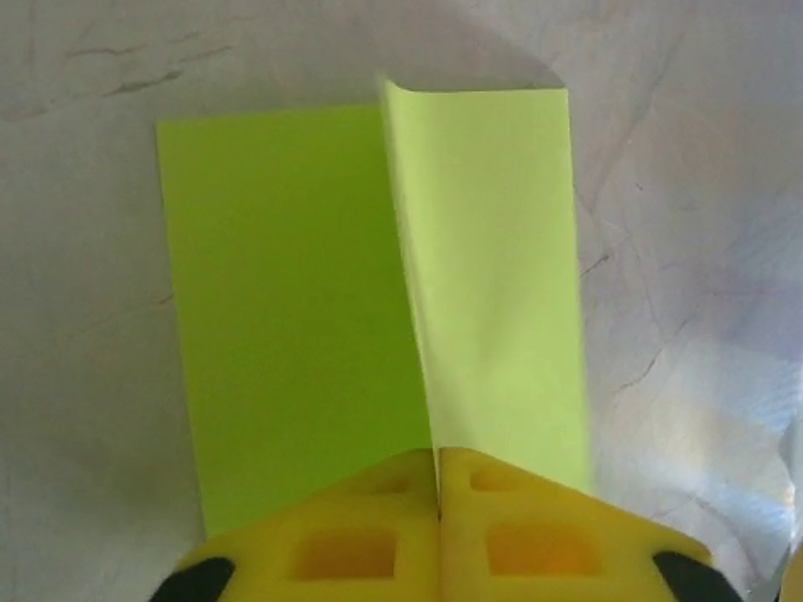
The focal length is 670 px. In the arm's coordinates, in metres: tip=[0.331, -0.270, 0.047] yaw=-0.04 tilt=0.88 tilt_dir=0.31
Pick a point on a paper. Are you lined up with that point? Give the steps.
Paper: pixel (298, 278)
Spot straight below the gripper: (330, 433)
Offset right in the image ≈ -0.003 m
Offset up in the image ≈ 0.027 m
Image right, in the arm's axes = (cos(yaw), sin(yaw)) = (cos(-0.04), sin(-0.04)) = (0.999, -0.040)
Image up, in the arm's axes = (-sin(yaw), cos(yaw)) = (0.040, 0.999)
Move = offset right * image right + offset up * image up = -0.003 * (0.999, -0.040) + 0.027 * (0.040, 0.999) = (-0.002, 0.027) m
Goal = tip + move = (0.331, -0.270) + (-0.002, 0.027) = (0.329, -0.243) m
Length of the move = sqrt((-0.002)^2 + 0.027^2) = 0.027 m
Lined up (within 0.02 m)? 0.027 >= 0.02, so no
